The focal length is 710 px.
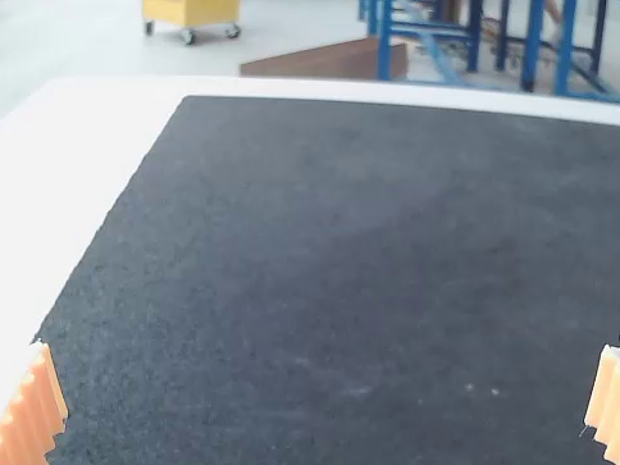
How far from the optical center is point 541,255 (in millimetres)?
580

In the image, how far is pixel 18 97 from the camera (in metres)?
3.237

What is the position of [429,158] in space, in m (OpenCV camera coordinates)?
(0.133, -0.083, 0.776)

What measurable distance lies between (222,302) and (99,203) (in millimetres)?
219

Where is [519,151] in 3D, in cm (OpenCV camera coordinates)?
(25.1, -9.8, 81.7)

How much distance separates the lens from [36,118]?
0.901 meters

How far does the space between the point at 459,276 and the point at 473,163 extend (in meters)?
0.259

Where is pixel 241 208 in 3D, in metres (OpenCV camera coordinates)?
(-0.062, -0.022, 0.642)

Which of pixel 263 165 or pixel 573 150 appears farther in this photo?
pixel 573 150

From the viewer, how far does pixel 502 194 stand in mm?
697

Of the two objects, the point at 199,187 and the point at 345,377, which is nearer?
the point at 345,377

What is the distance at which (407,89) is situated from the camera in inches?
40.84

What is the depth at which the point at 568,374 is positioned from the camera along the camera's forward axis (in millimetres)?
432

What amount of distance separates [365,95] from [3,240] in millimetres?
579

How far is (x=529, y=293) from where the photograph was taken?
524 mm

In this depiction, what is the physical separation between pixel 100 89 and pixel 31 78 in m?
2.893

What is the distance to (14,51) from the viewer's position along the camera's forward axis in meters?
4.174

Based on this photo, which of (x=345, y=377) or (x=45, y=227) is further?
(x=45, y=227)

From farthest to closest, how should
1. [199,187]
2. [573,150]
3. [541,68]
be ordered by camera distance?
[541,68] > [573,150] > [199,187]

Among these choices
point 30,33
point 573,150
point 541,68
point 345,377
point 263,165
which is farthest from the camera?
point 30,33

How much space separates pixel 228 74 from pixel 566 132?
9.302 feet

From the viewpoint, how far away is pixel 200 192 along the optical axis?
26.34 inches

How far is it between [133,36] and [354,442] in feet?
14.688
